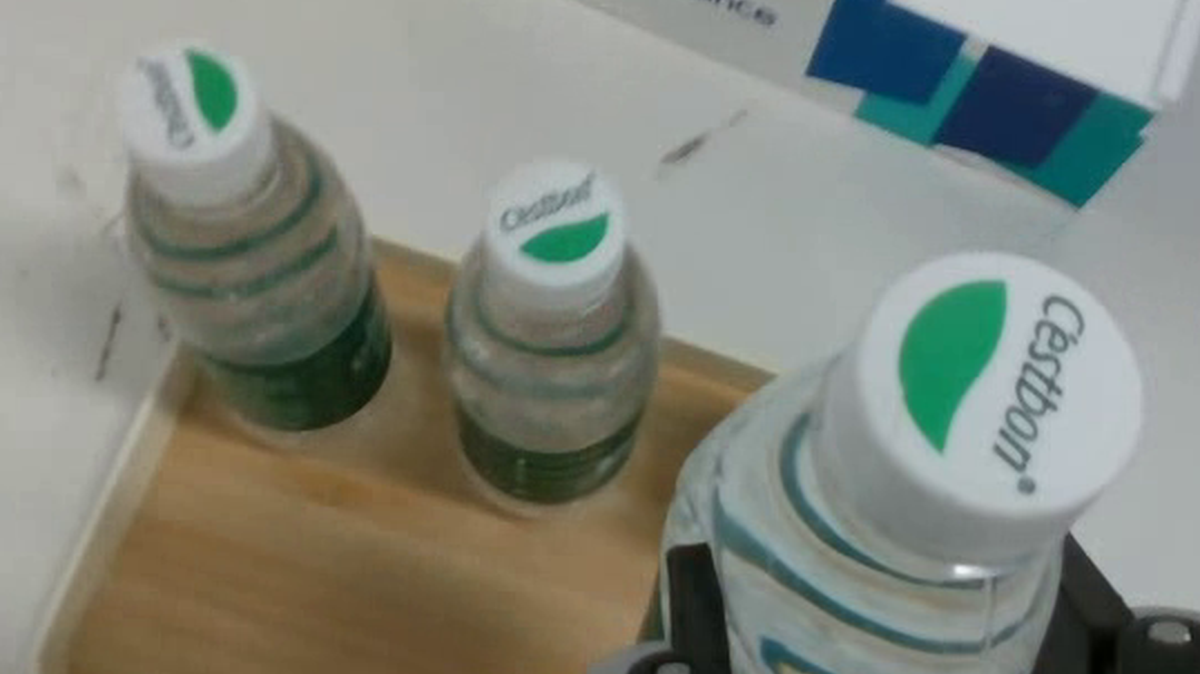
the white-and-green cap near (195, 119) width estimate	0.030 m
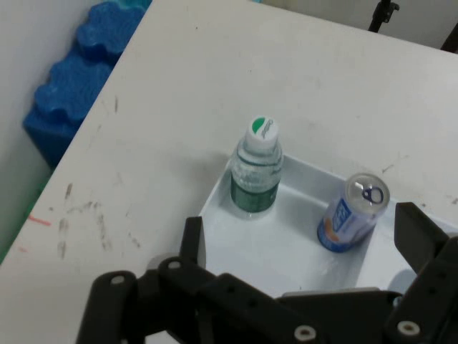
the purple drink can width estimate	0.054 m
